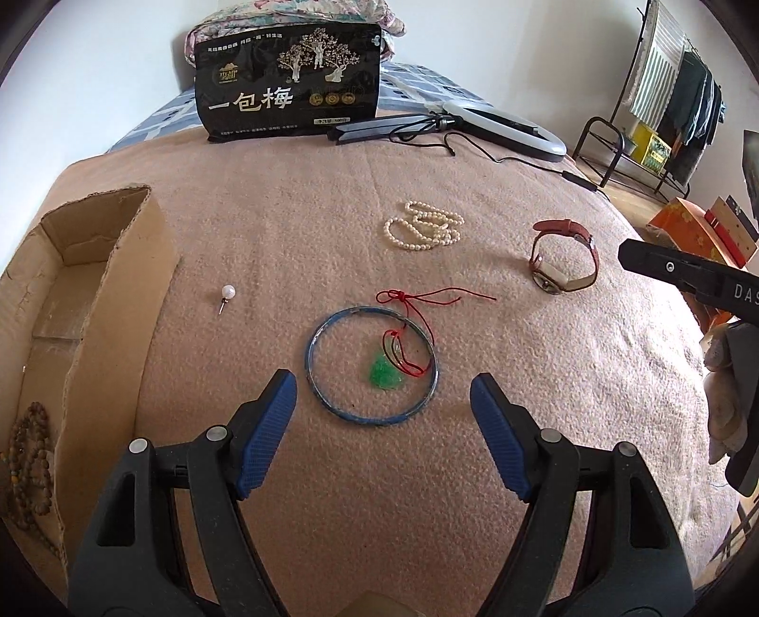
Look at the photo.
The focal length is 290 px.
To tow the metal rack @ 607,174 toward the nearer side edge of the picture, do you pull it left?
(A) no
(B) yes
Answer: A
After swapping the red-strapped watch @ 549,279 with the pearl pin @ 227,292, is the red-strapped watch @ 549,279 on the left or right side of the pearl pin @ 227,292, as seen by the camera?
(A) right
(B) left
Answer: B
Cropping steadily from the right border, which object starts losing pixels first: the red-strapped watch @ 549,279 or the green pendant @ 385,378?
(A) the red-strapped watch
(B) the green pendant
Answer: A
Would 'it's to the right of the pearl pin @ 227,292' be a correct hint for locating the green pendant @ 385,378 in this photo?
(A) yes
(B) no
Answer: A
